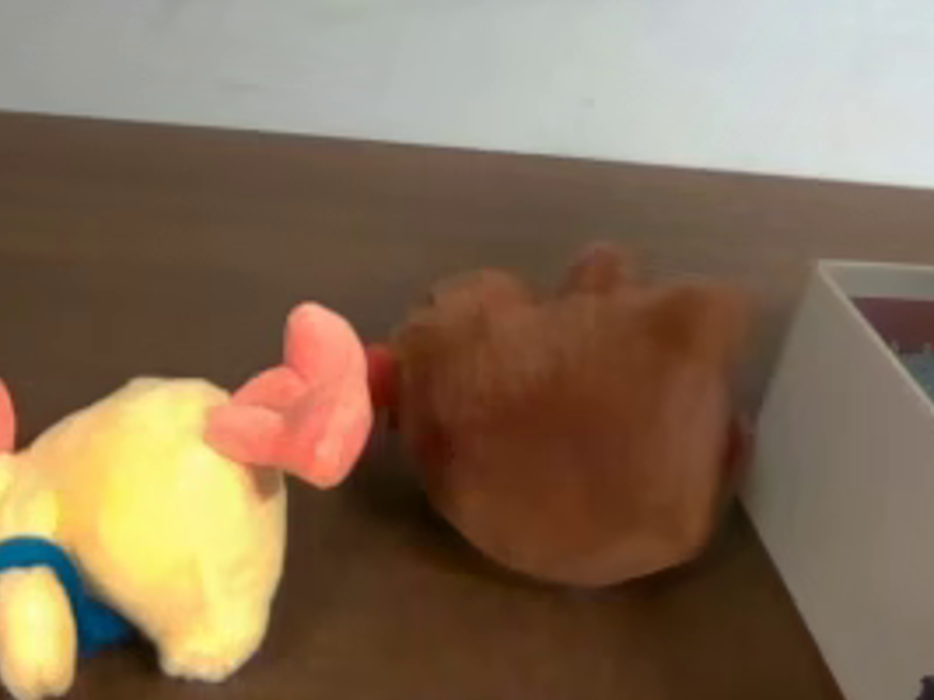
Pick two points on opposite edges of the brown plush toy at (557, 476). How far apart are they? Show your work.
True size ≈ 8.7 cm
Opposite edges: (557, 292), (557, 582)
Size in pixels = 582 - 292 = 290 px
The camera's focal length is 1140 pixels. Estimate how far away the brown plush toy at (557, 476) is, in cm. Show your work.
Depth = focal length × true size / size in pixels = 1140 × 8.7 / 290 = 34.2 cm
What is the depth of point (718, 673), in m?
0.330
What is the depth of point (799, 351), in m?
0.363
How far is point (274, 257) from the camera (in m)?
0.513
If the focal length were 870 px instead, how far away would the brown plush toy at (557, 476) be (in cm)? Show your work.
Depth = focal length × true size / size in pixels = 870 × 8.7 / 290 = 26.1 cm
